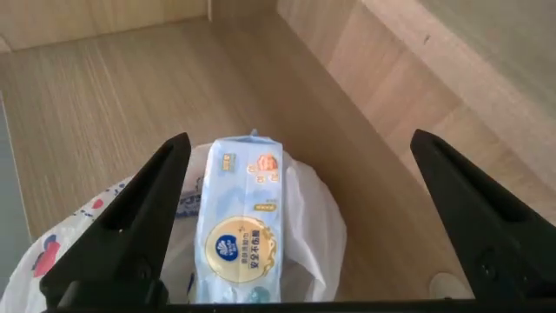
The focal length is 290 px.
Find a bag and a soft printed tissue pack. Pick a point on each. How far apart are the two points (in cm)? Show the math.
Bag: at (314, 222), depth ≈ 25.0 cm
Soft printed tissue pack: at (238, 236), depth ≈ 23.2 cm
Gap across the image ≈ 6.5 cm
Depth gap = 25.0 - 23.2 = 1.8 cm
Distance = √(gap across the image² + depth gap²) = √(6.5² + 1.8²) = 6.7 cm
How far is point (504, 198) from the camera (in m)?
0.077
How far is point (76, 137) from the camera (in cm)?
36.1
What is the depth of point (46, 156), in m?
0.342
